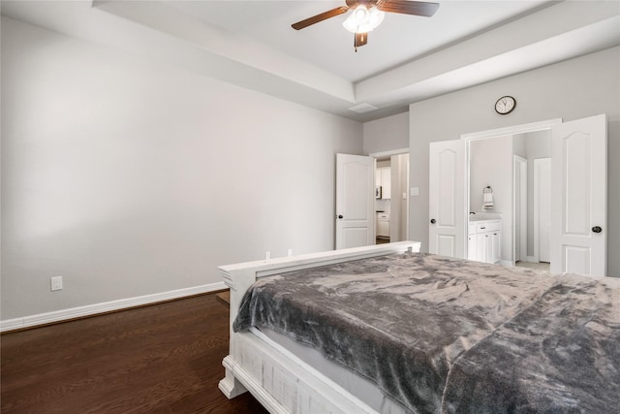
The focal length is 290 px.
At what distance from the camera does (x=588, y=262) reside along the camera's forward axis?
2756 millimetres

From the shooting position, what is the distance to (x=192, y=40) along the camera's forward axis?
112 inches

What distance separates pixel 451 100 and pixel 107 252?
4.59m

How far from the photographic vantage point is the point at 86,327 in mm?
2541

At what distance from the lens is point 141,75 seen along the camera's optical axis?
3113 millimetres

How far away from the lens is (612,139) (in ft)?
9.17

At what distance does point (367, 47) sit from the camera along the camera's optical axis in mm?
3352

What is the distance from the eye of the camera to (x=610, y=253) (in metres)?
2.81

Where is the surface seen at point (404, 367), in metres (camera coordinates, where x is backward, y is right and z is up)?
(-0.85, 0.28, -0.48)

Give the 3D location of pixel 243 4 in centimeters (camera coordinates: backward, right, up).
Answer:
(-265, -62, 189)

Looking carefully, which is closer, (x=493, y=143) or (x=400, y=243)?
(x=400, y=243)

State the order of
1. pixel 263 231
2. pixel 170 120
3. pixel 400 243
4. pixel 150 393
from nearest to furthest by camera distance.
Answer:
pixel 150 393, pixel 400 243, pixel 170 120, pixel 263 231

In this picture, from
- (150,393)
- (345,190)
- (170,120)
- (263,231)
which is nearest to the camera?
(150,393)

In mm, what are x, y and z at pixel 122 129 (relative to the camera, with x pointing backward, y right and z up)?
(-2996, -1970, 815)

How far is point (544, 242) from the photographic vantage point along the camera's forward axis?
5297 millimetres

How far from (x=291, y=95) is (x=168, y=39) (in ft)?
5.80

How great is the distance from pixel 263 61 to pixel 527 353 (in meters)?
3.51

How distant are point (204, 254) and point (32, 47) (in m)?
2.55

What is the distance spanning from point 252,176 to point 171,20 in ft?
6.39

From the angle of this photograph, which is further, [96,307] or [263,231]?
[263,231]

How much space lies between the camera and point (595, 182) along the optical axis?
2.73m

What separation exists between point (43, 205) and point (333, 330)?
2975mm
